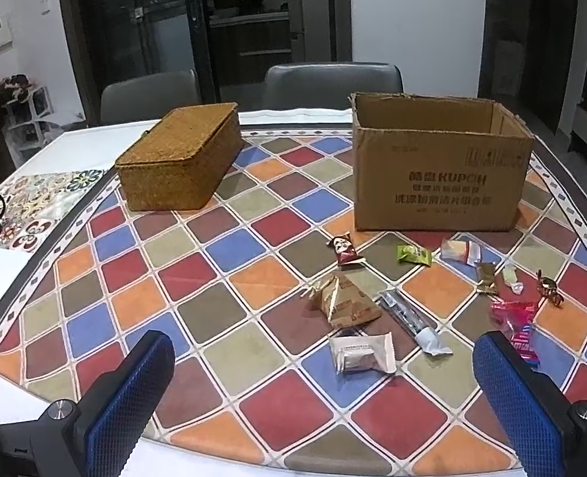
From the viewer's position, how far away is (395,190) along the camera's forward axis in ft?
1.45

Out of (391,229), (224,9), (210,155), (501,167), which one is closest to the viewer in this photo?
(501,167)

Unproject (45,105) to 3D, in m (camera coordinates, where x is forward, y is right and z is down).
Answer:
(1.793, -1.588, -0.815)

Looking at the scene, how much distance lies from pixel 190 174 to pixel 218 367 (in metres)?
0.31

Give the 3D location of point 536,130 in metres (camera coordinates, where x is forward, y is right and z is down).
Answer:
(2.406, 1.980, -0.889)

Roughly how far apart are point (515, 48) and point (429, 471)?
3.85 metres

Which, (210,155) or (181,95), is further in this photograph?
(181,95)

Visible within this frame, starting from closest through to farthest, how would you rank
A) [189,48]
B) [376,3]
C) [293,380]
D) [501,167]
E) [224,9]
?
[293,380], [501,167], [376,3], [189,48], [224,9]

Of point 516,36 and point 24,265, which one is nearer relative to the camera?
point 24,265

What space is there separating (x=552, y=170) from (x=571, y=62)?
2419 mm

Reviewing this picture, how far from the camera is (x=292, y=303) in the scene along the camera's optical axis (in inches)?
16.11

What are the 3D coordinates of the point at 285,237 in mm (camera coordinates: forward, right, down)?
(500, -11, -2)

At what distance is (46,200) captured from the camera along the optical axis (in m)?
0.68

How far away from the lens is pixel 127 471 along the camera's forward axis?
10.36 inches

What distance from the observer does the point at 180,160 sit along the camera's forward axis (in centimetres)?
52.2

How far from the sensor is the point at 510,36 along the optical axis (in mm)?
2784

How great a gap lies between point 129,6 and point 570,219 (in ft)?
6.84

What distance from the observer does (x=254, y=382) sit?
0.34 meters

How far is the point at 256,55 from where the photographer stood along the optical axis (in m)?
3.29

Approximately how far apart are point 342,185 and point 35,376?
1.771ft

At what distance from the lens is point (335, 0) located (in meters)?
1.30

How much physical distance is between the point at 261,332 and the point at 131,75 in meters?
1.95

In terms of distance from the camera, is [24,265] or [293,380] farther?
[24,265]
